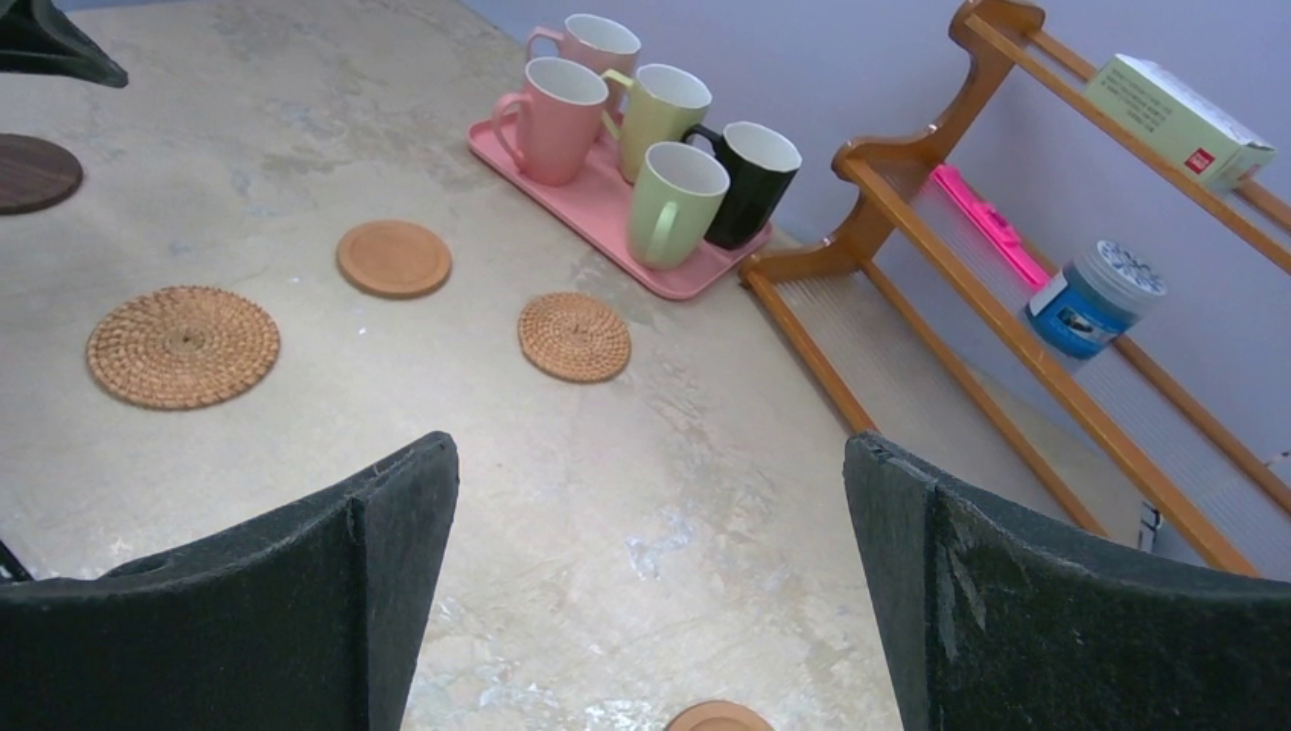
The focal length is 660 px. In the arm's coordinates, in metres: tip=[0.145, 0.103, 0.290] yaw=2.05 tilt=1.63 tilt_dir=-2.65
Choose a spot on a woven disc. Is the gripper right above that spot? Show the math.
Woven disc: pixel (181, 349)
Where the gripper would land: below the picture
Offset right in the picture ≈ -0.251 m
Offset up in the picture ≈ 0.220 m
Picture right, in the arm's axes = (cos(yaw), sin(yaw)) = (cos(2.05), sin(2.05)) = (-0.461, 0.887)
Picture up, in the arm's axes = (-sin(yaw), cos(yaw)) = (-0.887, -0.461)
Move = offset right × picture right + offset up × picture up = -0.251 × (-0.461, 0.887) + 0.220 × (-0.887, -0.461) = (-0.079, -0.324) m
Goal = tip + move = (0.145, 0.103) + (-0.079, -0.324) = (0.066, -0.221) m
Distance to move = √((-0.079)² + (-0.324)²) = 0.333 m
Lined up (within 0.02 m)? 0.333 ≥ 0.02, so no
